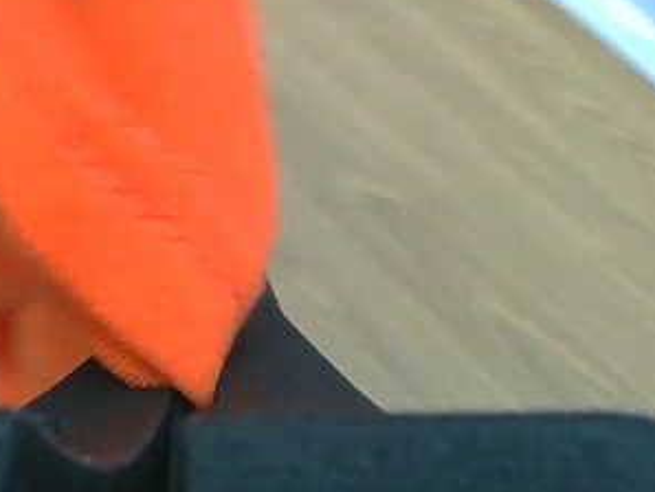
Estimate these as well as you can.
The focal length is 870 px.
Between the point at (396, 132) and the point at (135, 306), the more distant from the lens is the point at (396, 132).
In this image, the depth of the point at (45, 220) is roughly 0.101 m.
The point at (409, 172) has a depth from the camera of 0.581 m.
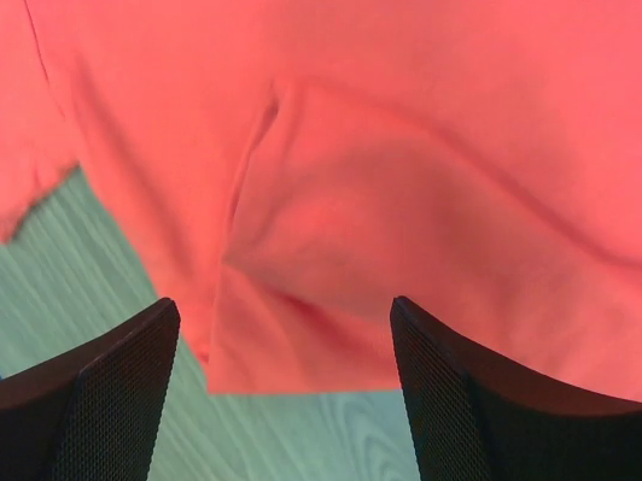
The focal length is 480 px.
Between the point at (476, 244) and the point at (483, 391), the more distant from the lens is the point at (476, 244).
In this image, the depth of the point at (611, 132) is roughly 0.150 m.
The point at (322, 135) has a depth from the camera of 0.169 m.
